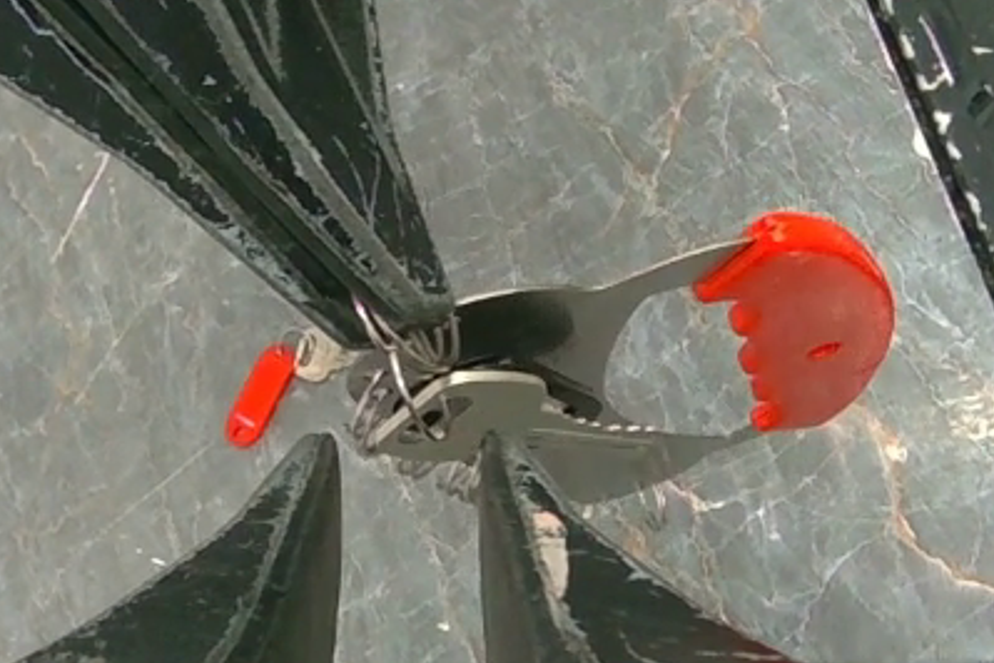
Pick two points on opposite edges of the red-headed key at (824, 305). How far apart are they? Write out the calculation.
Actual size ≈ 2.4 cm
Edges: (744, 342), (882, 279)
Size in pixels = sqrt((882 - 744)^2 + (342 - 279)^2) = 152 px
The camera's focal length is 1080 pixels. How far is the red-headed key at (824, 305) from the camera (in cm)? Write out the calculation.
Depth = focal length * actual size / size in pixels = 1080 * 2.4 / 152 = 17.1 cm
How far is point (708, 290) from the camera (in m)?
0.17
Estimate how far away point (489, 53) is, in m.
0.48
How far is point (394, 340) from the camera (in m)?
0.14
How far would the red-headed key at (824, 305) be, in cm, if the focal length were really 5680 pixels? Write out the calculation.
Depth = focal length * actual size / size in pixels = 5680 * 2.4 / 152 = 89.7 cm
